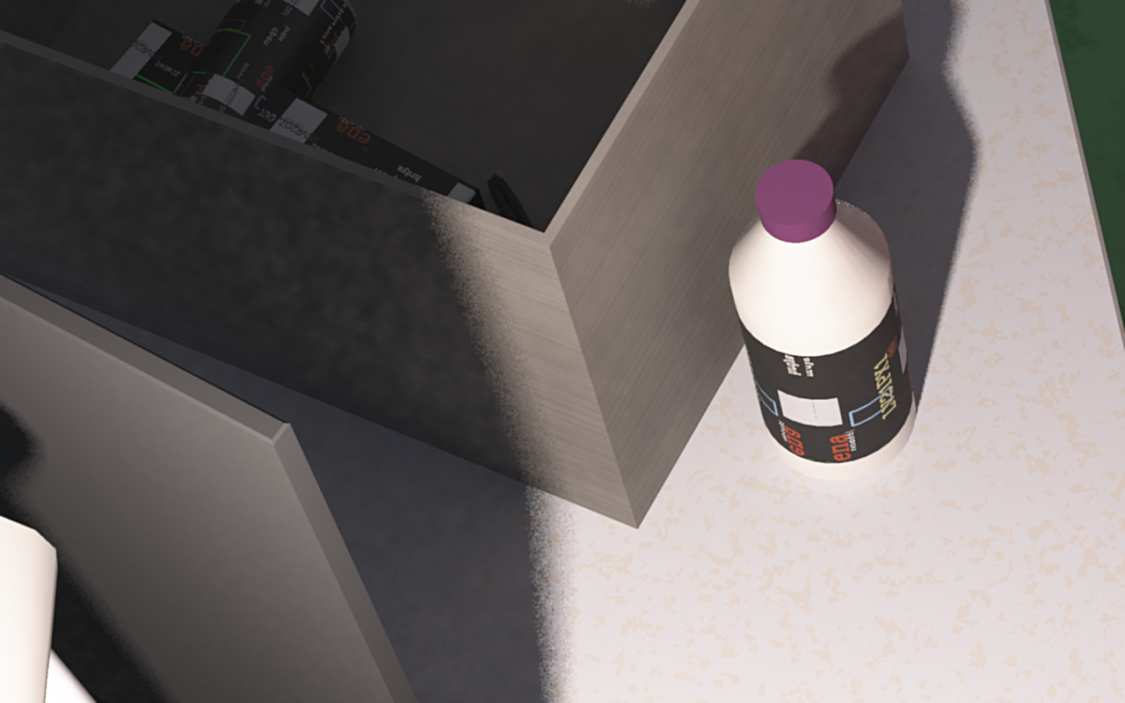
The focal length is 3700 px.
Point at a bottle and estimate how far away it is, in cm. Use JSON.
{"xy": [822, 328], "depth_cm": 144.4}
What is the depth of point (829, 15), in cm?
154.2
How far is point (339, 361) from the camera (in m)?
1.560
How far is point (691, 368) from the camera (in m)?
1.540
